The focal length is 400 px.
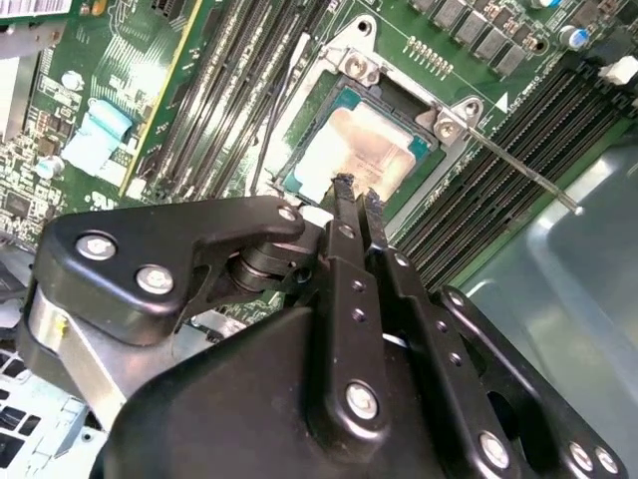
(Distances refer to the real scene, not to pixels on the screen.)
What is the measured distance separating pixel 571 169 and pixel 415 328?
0.136 m

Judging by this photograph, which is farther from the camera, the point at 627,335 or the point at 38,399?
the point at 38,399

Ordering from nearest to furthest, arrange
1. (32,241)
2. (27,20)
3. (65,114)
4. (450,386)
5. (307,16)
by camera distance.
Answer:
1. (450,386)
2. (27,20)
3. (307,16)
4. (65,114)
5. (32,241)

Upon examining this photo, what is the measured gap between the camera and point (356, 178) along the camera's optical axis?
176mm

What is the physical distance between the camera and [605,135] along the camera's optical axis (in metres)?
0.168

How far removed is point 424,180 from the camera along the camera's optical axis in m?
0.184

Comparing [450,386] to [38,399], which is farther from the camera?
[38,399]

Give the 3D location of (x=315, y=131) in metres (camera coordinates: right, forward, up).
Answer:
(-0.001, 0.169, 0.045)

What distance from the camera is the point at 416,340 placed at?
0.299 feet

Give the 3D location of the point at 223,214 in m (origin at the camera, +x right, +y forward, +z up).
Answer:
(-0.023, 0.098, 0.006)

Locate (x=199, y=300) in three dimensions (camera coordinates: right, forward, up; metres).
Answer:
(-0.029, 0.097, -0.015)

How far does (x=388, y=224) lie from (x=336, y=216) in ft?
0.219

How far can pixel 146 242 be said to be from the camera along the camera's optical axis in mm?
76

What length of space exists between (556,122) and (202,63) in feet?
0.486

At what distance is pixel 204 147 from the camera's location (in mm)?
177

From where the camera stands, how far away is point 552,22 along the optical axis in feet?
0.485

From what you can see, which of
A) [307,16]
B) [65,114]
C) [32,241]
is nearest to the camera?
[307,16]

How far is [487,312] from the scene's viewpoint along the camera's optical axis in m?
0.193

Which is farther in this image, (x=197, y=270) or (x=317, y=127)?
(x=317, y=127)

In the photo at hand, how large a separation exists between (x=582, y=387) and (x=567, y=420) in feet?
0.200

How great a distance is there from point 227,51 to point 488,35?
0.327 feet

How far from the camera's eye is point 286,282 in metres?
0.113

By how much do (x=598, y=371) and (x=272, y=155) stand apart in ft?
0.493
